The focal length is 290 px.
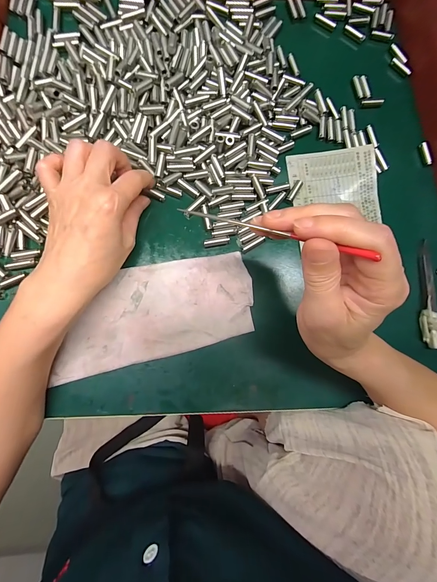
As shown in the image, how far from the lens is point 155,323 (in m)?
0.265

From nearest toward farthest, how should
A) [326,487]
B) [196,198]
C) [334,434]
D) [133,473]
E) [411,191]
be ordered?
1. [326,487]
2. [334,434]
3. [196,198]
4. [411,191]
5. [133,473]

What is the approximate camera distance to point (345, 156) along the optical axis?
29.0cm

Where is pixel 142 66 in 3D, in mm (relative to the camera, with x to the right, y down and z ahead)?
(-73, -215, 267)

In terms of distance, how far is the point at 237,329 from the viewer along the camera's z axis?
0.271 meters

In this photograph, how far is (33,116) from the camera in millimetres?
247

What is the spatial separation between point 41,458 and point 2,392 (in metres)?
0.315

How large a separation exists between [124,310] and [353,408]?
226mm

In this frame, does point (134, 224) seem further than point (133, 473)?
No

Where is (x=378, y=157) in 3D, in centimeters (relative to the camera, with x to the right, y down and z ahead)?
(16.5, -13.8, 29.1)

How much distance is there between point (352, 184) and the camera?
0.291 meters

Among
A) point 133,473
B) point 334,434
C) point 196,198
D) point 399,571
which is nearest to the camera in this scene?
point 399,571

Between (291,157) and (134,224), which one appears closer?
(134,224)

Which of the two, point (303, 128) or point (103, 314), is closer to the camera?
point (103, 314)

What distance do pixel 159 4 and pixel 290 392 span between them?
407mm

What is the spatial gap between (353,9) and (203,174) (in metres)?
0.252

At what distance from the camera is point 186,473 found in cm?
34.0

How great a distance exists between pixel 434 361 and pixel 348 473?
156 mm

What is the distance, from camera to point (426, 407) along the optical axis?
8.75 inches

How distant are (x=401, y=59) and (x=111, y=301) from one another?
39.4cm

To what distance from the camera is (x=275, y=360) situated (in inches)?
10.78

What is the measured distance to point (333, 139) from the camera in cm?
29.2

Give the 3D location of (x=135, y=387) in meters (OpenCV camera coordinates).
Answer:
(-0.076, 0.087, 0.262)
